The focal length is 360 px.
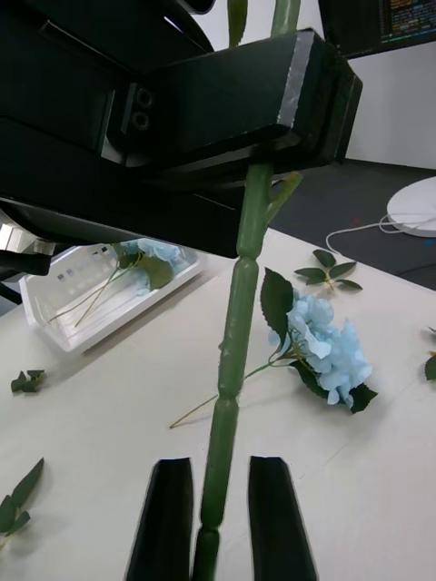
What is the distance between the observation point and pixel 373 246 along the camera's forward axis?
184.3cm

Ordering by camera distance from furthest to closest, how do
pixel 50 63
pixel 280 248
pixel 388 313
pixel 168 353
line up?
pixel 280 248
pixel 168 353
pixel 388 313
pixel 50 63

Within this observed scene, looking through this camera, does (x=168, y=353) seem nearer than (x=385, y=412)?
No

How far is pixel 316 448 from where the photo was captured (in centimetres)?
42.0

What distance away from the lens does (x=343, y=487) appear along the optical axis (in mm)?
377

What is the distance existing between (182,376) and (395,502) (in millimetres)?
337

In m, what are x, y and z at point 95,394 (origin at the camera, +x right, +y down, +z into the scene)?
(-0.207, 0.181, 0.626)

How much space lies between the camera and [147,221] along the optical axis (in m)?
0.12

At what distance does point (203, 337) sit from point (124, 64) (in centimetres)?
55.7

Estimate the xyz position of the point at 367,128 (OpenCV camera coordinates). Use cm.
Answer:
(102.7, -109.1, 236.1)

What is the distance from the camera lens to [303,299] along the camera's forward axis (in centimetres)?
45.3

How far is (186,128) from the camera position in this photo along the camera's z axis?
0.310 feet

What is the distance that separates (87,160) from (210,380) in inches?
19.29

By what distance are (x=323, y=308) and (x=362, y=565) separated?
26.0cm

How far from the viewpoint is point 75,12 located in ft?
0.30

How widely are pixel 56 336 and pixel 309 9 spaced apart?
2.48 meters

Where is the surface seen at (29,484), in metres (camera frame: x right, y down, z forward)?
(-0.272, 0.285, 0.522)

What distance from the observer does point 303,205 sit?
2.43m

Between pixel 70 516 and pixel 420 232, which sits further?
pixel 420 232

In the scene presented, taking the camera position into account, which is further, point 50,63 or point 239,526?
point 239,526

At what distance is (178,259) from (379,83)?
2048mm

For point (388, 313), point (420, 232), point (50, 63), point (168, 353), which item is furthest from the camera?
point (420, 232)

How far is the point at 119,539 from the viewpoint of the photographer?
41.9 centimetres
